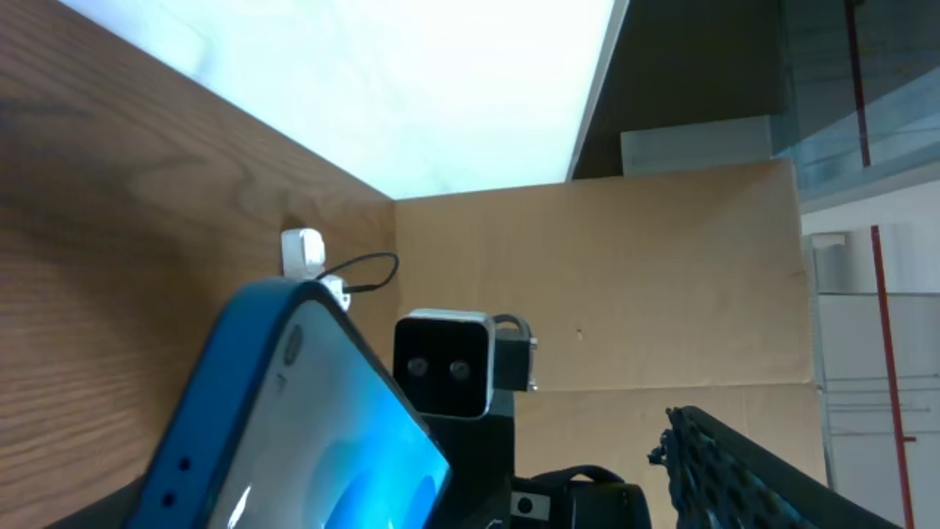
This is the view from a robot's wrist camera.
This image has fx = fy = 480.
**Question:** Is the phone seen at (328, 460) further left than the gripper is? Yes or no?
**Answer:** yes

